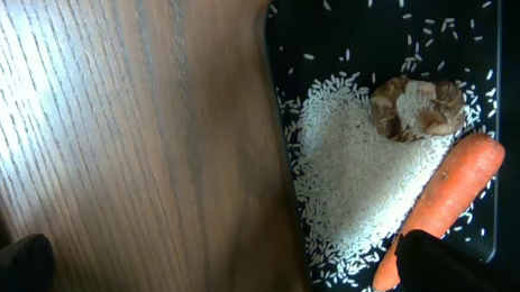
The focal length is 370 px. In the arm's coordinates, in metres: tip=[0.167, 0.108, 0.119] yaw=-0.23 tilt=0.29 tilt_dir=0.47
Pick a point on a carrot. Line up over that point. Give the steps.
Carrot: at (466, 171)
Where the gripper would land: (175, 120)
Error right in the image ≈ 0.188 m
Error up in the image ≈ -0.035 m
Image right, in the arm's axes = (cos(yaw), sin(yaw)) = (cos(-0.23), sin(-0.23)) = (0.974, -0.228)
Image up, in the arm's axes = (-sin(yaw), cos(yaw)) = (0.228, 0.974)
Move = error right * image right + error up * image up = 0.188 * (0.974, -0.228) + (-0.035) * (0.228, 0.974) = (0.175, -0.077) m
Goal = tip + move = (0.167, 0.108) + (0.175, -0.077) = (0.342, 0.031) m
Length of the move = sqrt(0.175^2 + (-0.077)^2) = 0.191 m
Lined up already (within 0.02 m)? 0.191 >= 0.02, so no
